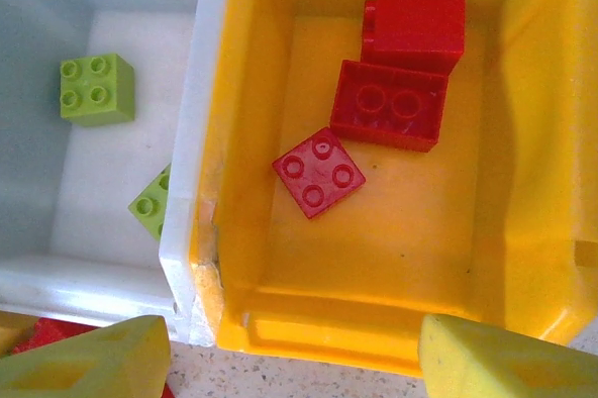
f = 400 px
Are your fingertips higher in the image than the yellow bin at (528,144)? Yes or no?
No.
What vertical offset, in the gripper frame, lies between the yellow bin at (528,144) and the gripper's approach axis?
Relative to where the jaws point in the wrist view, the yellow bin at (528,144) is 24 millimetres up.
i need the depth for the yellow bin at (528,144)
Looking through the camera, the yellow bin at (528,144) is about 141 millimetres away.
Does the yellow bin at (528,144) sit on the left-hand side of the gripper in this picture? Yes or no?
no
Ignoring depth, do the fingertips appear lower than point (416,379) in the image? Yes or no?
No.
